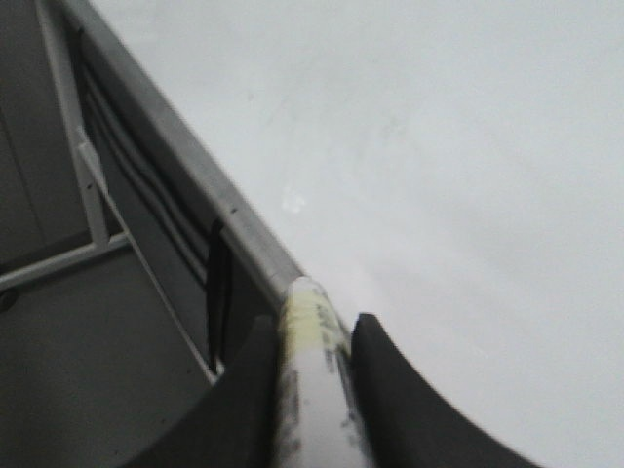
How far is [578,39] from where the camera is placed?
23.0cm

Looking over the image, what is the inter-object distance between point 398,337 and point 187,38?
0.273m

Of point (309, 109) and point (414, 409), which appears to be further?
point (309, 109)

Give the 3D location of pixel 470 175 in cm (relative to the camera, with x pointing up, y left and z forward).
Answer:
(2.4, -7.6, 23.7)

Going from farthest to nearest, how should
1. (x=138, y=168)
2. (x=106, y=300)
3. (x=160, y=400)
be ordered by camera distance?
(x=106, y=300) → (x=160, y=400) → (x=138, y=168)

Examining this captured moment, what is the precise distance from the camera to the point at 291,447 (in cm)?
6.7

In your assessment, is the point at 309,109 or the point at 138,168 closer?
the point at 309,109

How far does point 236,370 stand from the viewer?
88mm

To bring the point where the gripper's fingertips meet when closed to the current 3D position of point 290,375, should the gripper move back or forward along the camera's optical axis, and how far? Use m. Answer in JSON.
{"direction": "back", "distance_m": 0.032}

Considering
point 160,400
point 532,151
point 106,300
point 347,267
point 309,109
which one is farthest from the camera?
point 106,300

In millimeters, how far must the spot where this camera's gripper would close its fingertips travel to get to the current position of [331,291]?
137

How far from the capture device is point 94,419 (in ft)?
3.316

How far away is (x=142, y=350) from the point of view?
3.631 ft

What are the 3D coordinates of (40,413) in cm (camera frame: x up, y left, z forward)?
(-40.0, 58.0, 101.3)

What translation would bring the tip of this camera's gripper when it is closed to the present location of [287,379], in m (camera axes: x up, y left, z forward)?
(0.004, 0.006, -0.033)

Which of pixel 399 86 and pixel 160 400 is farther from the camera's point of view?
pixel 160 400

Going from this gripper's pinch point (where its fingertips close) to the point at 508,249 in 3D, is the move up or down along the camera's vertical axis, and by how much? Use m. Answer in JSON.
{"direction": "up", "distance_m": 0.020}

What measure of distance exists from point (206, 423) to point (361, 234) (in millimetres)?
190

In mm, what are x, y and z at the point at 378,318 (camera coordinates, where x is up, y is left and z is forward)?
(-47, -31, 238)

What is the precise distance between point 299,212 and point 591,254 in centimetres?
14.7

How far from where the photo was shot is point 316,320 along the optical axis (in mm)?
109

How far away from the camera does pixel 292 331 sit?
10.3 cm

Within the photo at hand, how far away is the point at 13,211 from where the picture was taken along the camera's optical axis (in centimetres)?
101.7

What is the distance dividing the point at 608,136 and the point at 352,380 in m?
0.190

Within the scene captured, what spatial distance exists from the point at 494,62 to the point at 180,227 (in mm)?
383

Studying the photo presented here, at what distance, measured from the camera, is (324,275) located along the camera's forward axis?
25.8 cm

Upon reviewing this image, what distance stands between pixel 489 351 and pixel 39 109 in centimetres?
92.6
